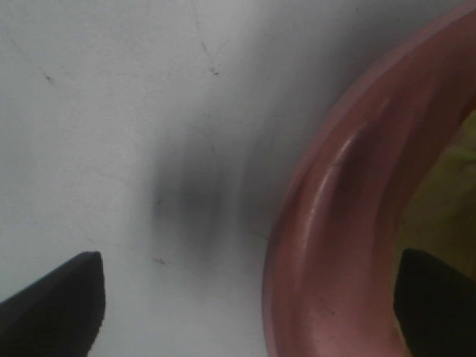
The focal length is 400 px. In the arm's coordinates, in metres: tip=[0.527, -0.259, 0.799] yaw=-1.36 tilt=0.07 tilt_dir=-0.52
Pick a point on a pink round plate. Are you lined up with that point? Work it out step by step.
Pink round plate: at (331, 329)
Where the gripper would land: (243, 219)
Error right in the image ≈ 0.038 m
Error up in the image ≈ -0.050 m
Image right, in the arm's axes = (cos(yaw), sin(yaw)) = (cos(-1.36), sin(-1.36)) = (0.209, -0.978)
Image up, in the arm's axes = (-sin(yaw), cos(yaw)) = (0.978, 0.209)
Move = error right × image right + error up × image up = 0.038 × (0.209, -0.978) + (-0.050) × (0.978, 0.209) = (-0.041, -0.048) m
Target = tip + move = (0.527, -0.259) + (-0.041, -0.048) = (0.486, -0.307) m
Distance to move = √((-0.041)² + (-0.048)²) = 0.063 m
Lined up (within 0.02 m)? 0.063 ≥ 0.02, so no
